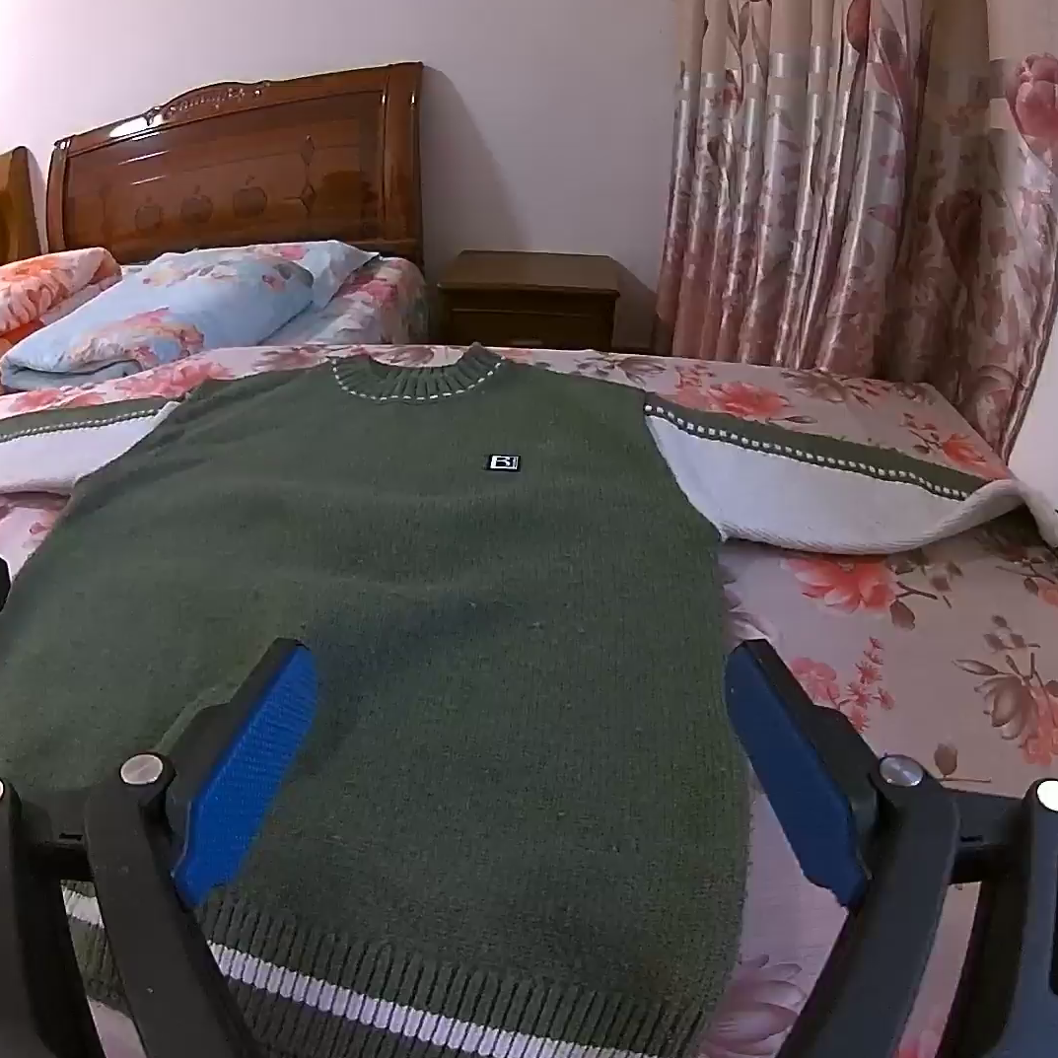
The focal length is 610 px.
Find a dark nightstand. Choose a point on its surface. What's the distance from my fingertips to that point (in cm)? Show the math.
Where the fingertips would meet: at (526, 642), depth ≈ 12.9 cm
Dark nightstand: at (496, 296), depth ≈ 150.1 cm
Forward = object depth − fingertip depth = 150.1 − 12.9 = 137.2 cm
Right of the fingertips ≈ -6.5 cm
Down from the fingertips ≈ -49.4 cm
Straight-line distance = √(forward² + right² + down²) = √(137.2² + (-6.5)² + (-49.4)²) = 146.0 cm
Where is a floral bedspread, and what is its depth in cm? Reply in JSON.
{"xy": [967, 657], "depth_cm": 25.4}
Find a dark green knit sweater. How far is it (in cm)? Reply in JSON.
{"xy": [508, 821], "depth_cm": 18.6}
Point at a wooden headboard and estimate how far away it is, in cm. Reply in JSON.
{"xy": [316, 158], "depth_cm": 153.7}
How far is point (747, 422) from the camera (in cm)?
45.5
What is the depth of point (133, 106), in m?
1.481
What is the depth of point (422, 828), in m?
0.183
